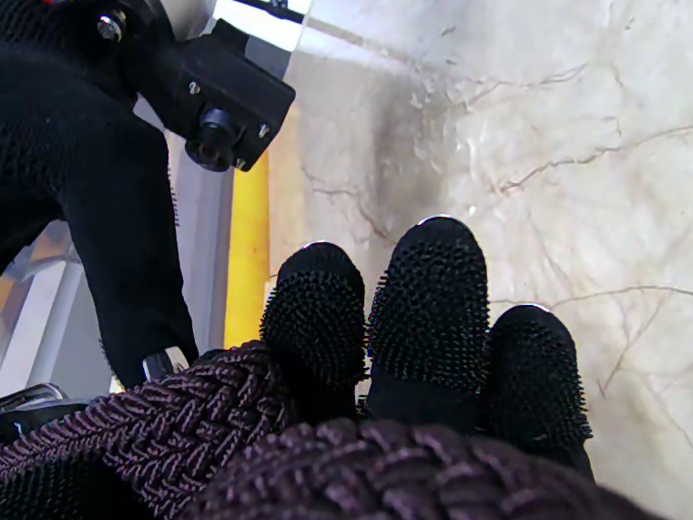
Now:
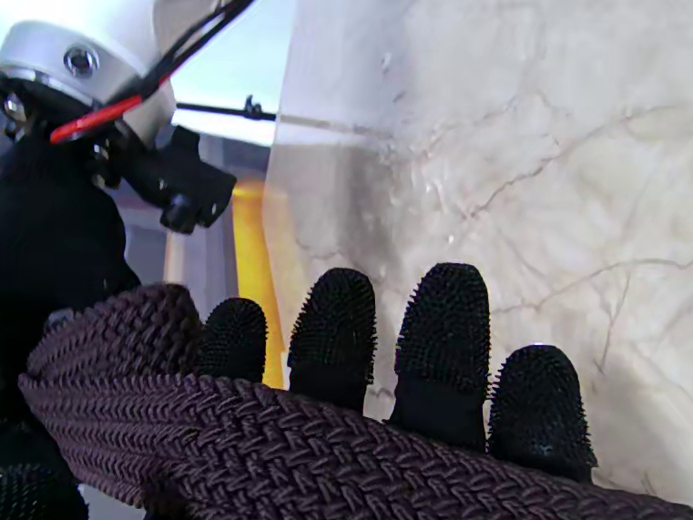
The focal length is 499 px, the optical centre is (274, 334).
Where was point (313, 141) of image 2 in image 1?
[341, 58]
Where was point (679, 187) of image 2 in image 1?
out of view
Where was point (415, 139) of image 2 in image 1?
[457, 86]
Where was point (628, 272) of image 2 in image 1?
[661, 298]
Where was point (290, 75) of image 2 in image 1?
out of view
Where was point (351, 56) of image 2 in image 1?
out of view
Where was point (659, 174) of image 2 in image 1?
out of view
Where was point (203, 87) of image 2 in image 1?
out of view
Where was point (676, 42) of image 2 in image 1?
out of view
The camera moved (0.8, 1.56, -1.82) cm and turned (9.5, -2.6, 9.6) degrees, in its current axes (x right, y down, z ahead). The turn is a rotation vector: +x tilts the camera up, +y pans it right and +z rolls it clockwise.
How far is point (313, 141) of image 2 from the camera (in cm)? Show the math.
In image 1: (341, 58)
Lens distortion: small
Without the rotation = (341, 58) rotated by (-9.5, 2.6, -9.6) degrees = (321, 148)
Shift in x = 321 - 313 = 8 px, too small to triangulate
Depth by eye ≈ 61.4 cm
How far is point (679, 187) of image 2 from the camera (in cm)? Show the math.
In image 1: out of view, so can't triangulate
Depth by eye ≈ 16.5 cm
